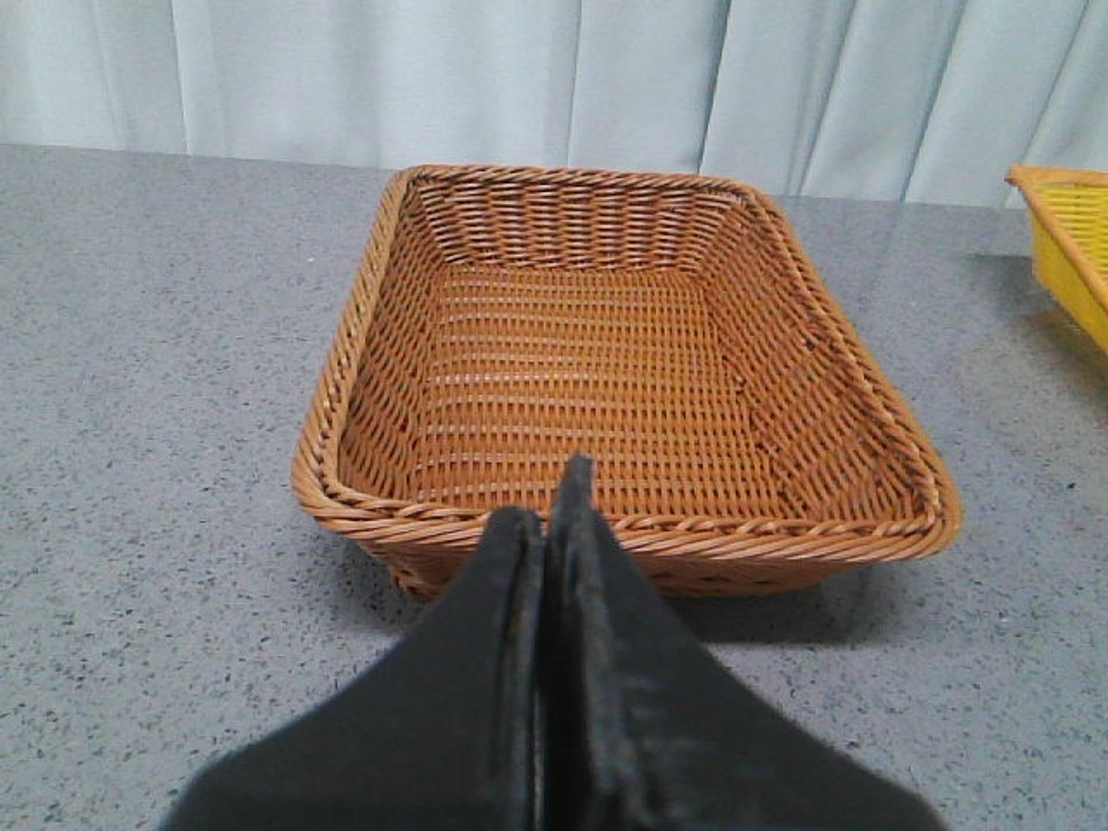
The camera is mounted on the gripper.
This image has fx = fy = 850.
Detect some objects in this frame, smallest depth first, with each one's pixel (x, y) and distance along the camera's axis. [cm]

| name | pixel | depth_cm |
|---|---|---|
| brown wicker basket | [497, 326] | 49.8 |
| yellow basket | [1069, 208] | 60.6 |

